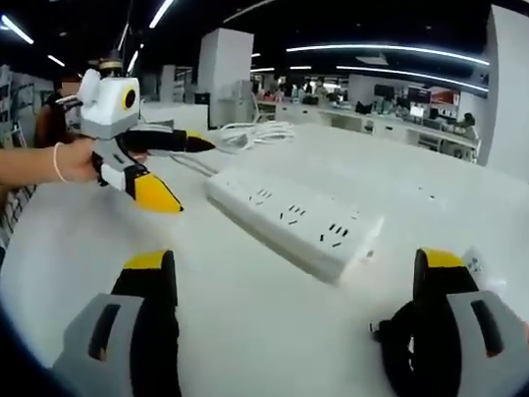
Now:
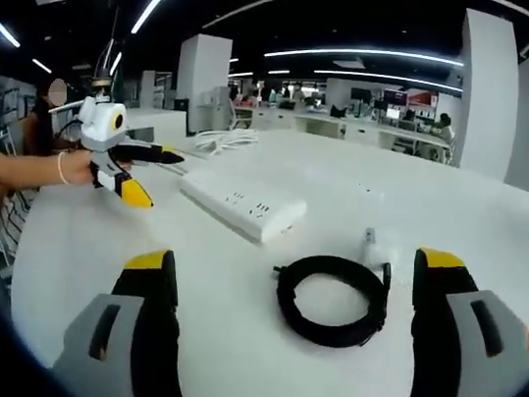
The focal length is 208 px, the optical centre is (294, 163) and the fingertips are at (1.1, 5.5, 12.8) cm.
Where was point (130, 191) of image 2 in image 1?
[147, 190]
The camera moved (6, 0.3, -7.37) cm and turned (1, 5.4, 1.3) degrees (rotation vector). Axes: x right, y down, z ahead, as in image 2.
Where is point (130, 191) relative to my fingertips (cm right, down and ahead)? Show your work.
Same point in image 1: (147, 190)
Lens distortion: too large to triangulate
Depth ~ 20.4 cm
Right of the camera ~ -21.2 cm
Down from the camera ~ 3.5 cm
Offset = (right, down, depth) - fingertips = (-21.2, 3.5, 20.4) - (1.1, 5.5, 12.8) = (-22.3, -2.0, 7.6) cm
Between the fingers? no
